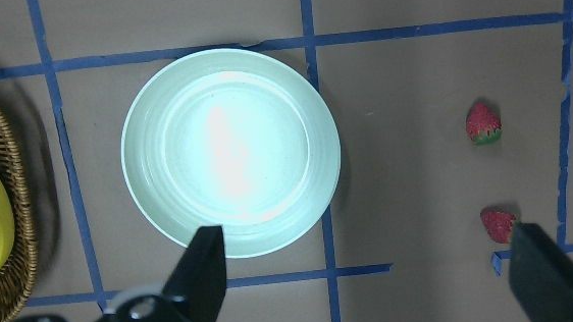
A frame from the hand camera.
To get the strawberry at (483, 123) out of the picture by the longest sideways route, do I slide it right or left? left
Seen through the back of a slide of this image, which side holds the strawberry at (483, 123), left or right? left
